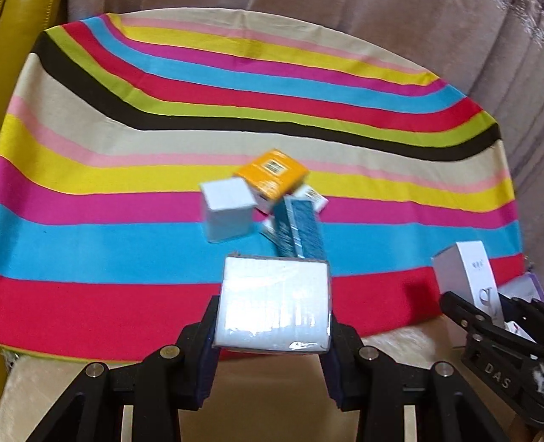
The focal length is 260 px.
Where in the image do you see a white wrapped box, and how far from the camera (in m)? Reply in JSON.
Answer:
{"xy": [275, 305], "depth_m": 0.088}

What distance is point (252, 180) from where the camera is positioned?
0.254m

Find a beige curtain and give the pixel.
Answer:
(356, 4)

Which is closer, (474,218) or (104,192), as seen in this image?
(104,192)

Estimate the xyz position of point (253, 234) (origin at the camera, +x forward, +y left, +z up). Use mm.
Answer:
(249, 18, -13)

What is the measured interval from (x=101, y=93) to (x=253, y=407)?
0.406 m

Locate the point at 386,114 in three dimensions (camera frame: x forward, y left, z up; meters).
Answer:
(0.520, -0.260, 0.244)

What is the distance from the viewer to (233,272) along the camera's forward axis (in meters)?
0.093

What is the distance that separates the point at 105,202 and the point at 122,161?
0.222ft

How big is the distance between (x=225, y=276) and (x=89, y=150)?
11.37 inches

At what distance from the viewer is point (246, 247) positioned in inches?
9.35

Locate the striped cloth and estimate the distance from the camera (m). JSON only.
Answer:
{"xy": [144, 237], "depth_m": 0.220}

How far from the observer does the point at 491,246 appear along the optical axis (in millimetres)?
347

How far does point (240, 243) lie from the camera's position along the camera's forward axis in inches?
9.42

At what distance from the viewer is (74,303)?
16.3cm

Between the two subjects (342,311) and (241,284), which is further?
(342,311)

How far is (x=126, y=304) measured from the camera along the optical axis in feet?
0.581

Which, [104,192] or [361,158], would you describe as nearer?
[104,192]

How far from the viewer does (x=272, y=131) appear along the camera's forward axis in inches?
15.07

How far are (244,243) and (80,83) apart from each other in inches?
12.27
